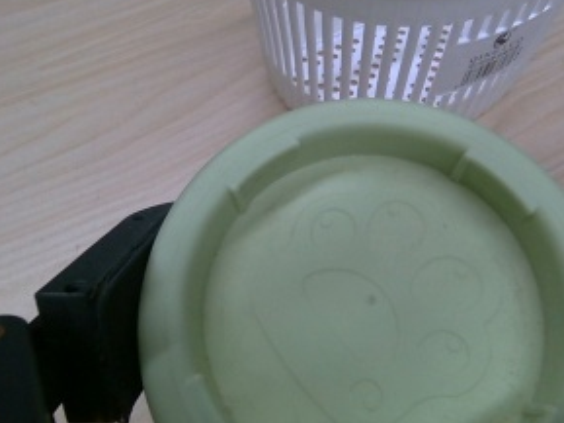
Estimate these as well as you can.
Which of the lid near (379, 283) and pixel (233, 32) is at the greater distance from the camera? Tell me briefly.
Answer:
Pixel (233, 32) is further.
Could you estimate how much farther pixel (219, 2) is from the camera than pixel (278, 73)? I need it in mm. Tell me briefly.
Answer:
It's 76 mm farther away.
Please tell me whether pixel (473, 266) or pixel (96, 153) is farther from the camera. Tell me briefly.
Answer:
Pixel (96, 153) sits farther back.
